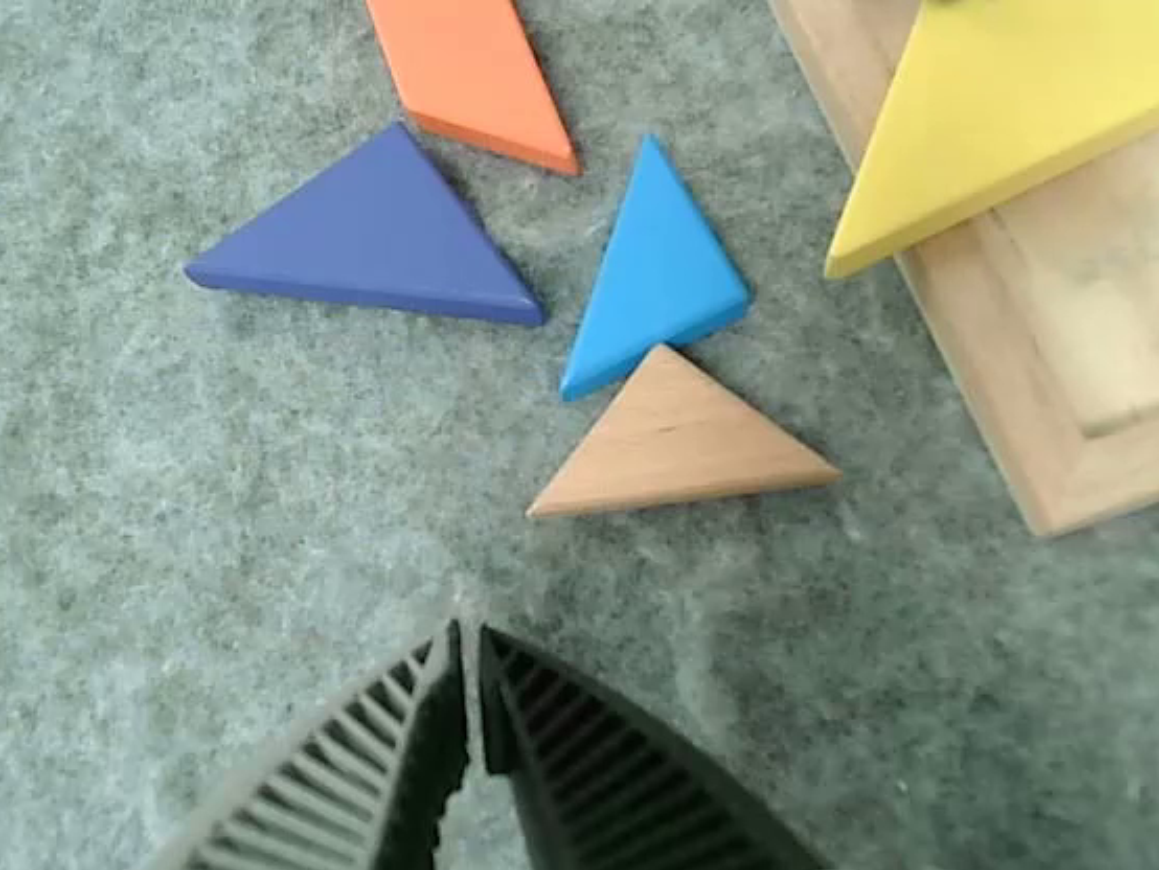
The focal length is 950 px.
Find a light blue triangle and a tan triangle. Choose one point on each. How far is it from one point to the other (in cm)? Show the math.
Light blue triangle: at (660, 268), depth ≈ 15.2 cm
Tan triangle: at (680, 444), depth ≈ 14.4 cm
Gap across the image ≈ 2.8 cm
Depth gap = 15.2 − 14.4 = 0.8 cm
Total distance = √(gap across the image² + depth gap²) = √(2.8² + 0.8²) = 2.9 cm
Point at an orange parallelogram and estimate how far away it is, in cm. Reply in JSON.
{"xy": [469, 74], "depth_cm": 16.8}
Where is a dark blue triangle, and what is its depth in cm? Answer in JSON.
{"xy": [375, 229], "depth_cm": 16.0}
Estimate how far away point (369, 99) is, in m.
0.176
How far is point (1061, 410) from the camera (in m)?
0.138
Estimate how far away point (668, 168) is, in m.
0.156
